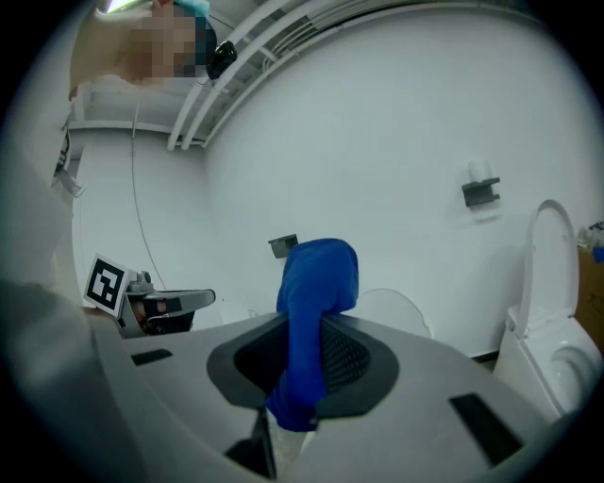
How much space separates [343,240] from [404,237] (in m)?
0.311

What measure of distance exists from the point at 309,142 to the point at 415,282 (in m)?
0.987

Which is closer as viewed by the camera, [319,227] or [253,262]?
[319,227]

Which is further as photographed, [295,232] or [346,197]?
[295,232]

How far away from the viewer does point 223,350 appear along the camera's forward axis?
0.045m

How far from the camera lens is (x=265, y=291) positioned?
117.7 centimetres

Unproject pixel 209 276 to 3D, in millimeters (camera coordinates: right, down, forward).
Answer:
(-1073, 393, 1396)

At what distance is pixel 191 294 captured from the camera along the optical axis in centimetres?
17.2

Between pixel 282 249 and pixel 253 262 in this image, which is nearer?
pixel 282 249

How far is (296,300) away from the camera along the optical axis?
9.6 centimetres

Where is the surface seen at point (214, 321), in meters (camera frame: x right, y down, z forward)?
(-0.837, 0.739, 1.091)

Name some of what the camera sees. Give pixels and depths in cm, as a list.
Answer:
- blue cloth (316,303): 9.6 cm
- toilet lid (401,308): 38.4 cm

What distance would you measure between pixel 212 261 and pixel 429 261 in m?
1.908

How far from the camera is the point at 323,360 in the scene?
0.082 metres

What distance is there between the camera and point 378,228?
66.2 cm

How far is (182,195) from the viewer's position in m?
1.276

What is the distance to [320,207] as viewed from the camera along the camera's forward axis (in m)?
0.809

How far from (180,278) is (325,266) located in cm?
168.7
